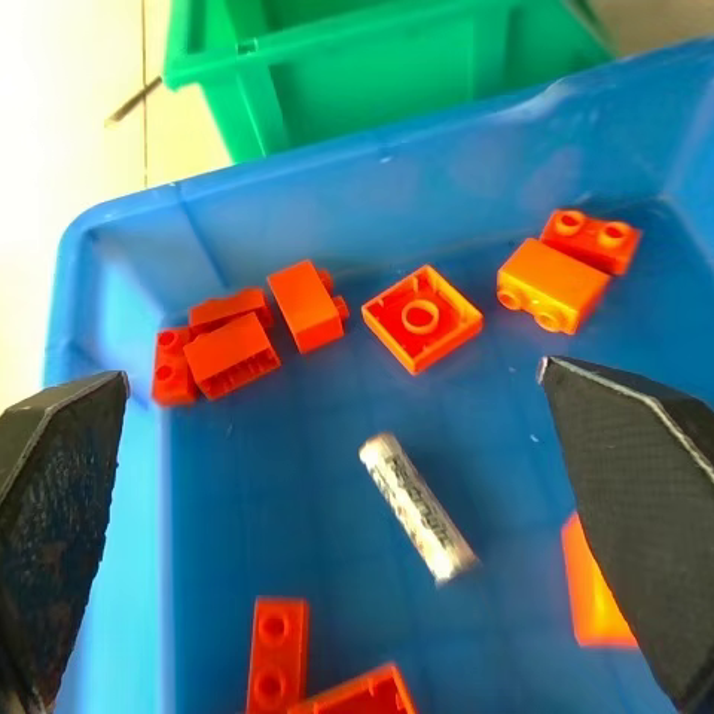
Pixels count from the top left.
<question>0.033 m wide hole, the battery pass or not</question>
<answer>yes</answer>
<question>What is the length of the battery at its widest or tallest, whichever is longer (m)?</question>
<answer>My estimate is 0.048 m.</answer>
